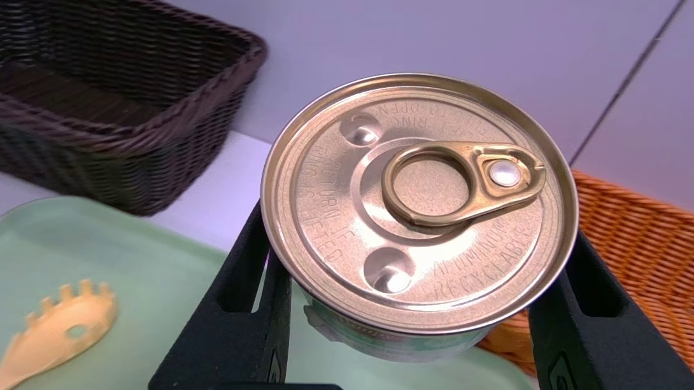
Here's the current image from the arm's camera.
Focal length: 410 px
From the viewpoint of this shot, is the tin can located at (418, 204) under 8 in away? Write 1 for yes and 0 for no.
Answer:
1
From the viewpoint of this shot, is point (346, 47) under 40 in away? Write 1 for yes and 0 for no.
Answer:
1
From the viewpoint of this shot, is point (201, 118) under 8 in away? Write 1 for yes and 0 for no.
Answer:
0
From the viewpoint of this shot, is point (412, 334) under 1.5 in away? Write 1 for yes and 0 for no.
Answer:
0
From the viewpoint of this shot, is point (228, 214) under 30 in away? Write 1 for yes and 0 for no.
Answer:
1
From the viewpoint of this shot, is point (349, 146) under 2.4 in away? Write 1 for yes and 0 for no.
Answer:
0
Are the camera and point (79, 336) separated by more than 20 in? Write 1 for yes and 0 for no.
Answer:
0
